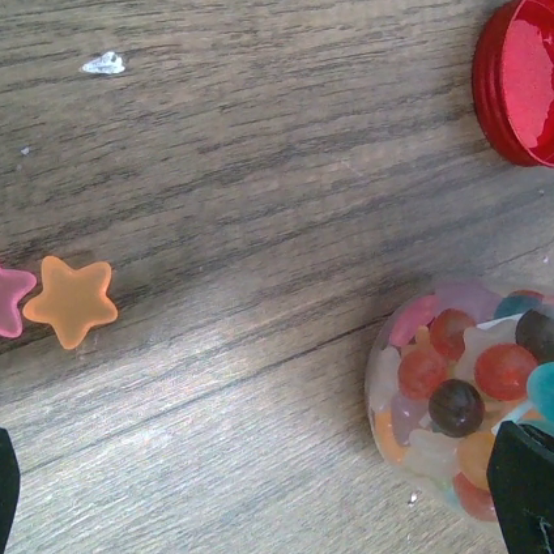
Operator: In the direction the fingers point, how far is the jar ahead of the jaws? A rough figure will do.
Robot: The jar lies ahead of the gripper tips, along the gripper axis, by 43 mm.
Operator: Does aligning the hand with the jar involve moving right? Answer yes or no.
Robot: yes
